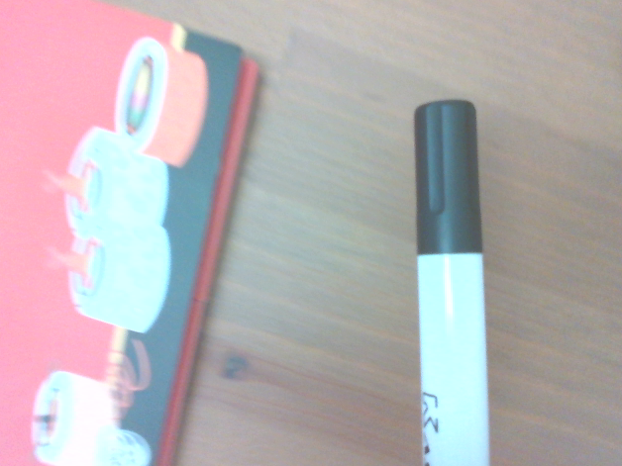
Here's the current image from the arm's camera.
Question: Which has the larger distance to the camera, point (271, 425) or the marker @ (451, 293)?
Answer: Point (271, 425).

Question: Distance to point (375, 330) exceeds distance to point (432, 198) by how much? In mm, please.
Answer: 48 mm.

Question: Tell me the distance between point (366, 236) and the marker @ (451, 293). In mm, please.
Answer: 51 mm.

Question: For the log: distance between point (314, 69) and point (271, 425)? In mm, please.
Answer: 106 mm.

Question: how far is point (22, 312) from point (432, 198) in real life
In mm, please.
Answer: 116 mm.

Question: What's the depth of point (22, 312) in this frame? In mm, please.
Answer: 168 mm.

